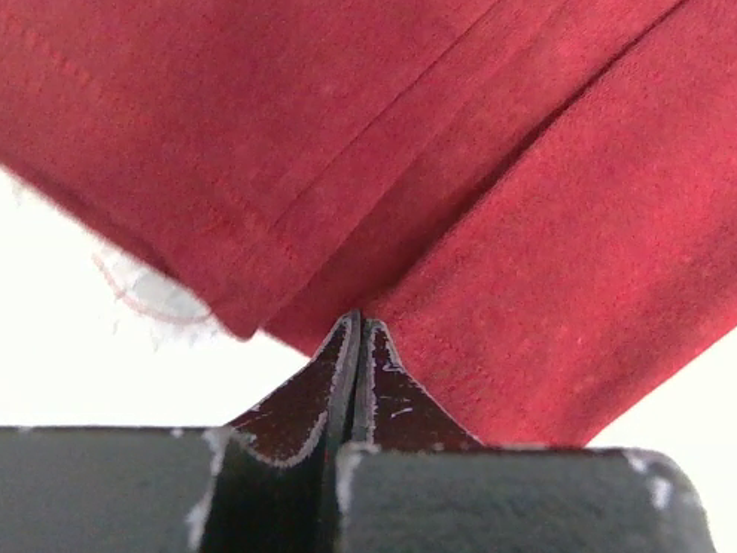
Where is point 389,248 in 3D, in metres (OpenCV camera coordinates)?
(0.005, -0.007, 0.149)

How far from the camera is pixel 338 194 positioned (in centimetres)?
13.7

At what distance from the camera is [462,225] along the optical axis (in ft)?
0.483

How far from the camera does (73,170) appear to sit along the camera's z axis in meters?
0.121

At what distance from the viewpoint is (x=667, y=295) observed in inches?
6.76

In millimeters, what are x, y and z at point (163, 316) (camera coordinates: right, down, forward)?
(-50, 10, 145)

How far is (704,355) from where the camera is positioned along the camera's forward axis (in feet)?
0.650

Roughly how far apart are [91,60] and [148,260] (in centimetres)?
4.4

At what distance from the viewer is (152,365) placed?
15.1cm

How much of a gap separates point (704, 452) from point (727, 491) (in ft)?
0.124

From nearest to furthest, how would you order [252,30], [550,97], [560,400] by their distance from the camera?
[252,30] → [550,97] → [560,400]

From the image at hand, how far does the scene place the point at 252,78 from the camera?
0.121 meters

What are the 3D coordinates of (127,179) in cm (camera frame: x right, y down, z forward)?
(-5.1, -2.1, 12.5)

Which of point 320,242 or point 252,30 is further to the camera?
point 320,242

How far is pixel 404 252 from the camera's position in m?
0.151

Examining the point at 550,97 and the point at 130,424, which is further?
the point at 130,424

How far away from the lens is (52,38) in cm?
11.1

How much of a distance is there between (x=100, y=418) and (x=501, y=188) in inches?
4.74

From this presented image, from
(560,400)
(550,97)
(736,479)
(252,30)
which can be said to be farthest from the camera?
(736,479)

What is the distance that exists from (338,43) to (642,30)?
7.4cm

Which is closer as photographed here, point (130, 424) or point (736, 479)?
point (130, 424)

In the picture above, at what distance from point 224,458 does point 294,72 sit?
0.101 metres

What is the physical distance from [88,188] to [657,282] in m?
0.153
